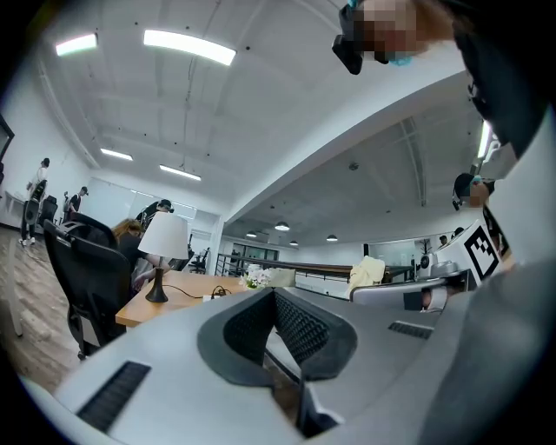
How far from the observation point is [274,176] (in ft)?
6.664

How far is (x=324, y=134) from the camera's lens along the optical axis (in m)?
1.266

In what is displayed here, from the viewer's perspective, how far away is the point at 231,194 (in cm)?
480.5

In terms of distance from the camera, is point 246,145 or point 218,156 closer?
point 246,145

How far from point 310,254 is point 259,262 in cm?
479.9

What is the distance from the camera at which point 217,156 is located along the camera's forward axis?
3442mm

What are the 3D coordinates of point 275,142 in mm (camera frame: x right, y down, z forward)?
(-5, -1916, 2821)

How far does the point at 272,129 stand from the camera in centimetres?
252.1

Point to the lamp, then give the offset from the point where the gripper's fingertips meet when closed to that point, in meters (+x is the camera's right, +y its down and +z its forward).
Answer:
[163, 242], offset (-0.419, 0.017, 0.282)

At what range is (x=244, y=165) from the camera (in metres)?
3.736

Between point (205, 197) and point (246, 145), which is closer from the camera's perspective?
point (246, 145)

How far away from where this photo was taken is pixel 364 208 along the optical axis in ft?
13.359

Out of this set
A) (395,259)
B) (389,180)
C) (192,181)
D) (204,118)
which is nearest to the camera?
(204,118)

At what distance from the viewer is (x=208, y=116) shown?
2.192m

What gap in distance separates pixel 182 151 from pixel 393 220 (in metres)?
7.868

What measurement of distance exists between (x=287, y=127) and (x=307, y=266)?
8.967 feet

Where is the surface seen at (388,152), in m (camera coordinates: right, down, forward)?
(2.363, -1.476, 2.047)

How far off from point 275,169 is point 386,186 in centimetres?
311.6
